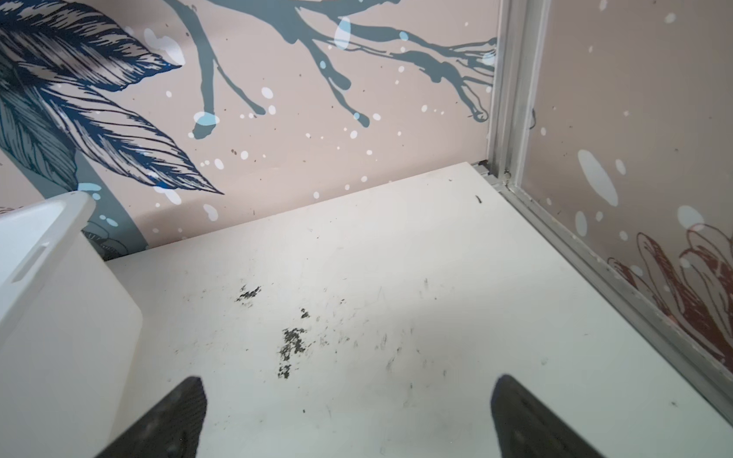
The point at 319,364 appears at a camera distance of 26 centimeters.
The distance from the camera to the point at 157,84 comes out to 34 centimeters.
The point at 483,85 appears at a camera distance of 41 centimeters.
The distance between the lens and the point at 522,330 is 26 centimeters.
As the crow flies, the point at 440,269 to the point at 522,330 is 9 centimeters.
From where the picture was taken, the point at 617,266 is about 33 centimeters away.
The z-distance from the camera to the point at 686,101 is 23 centimeters.
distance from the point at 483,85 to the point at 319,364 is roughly 39 centimeters
